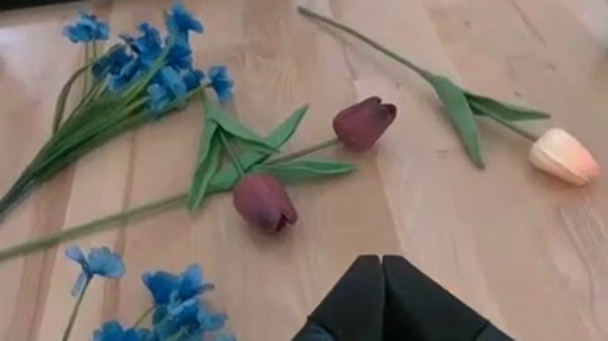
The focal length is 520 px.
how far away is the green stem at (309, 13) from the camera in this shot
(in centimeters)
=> about 53.4 centimeters
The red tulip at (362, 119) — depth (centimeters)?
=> about 38.3 centimeters
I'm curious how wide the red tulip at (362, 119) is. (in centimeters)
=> about 4.2 centimeters
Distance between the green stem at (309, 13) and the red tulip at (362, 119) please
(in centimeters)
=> about 20.3 centimeters
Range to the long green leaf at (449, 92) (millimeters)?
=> about 422 millimeters
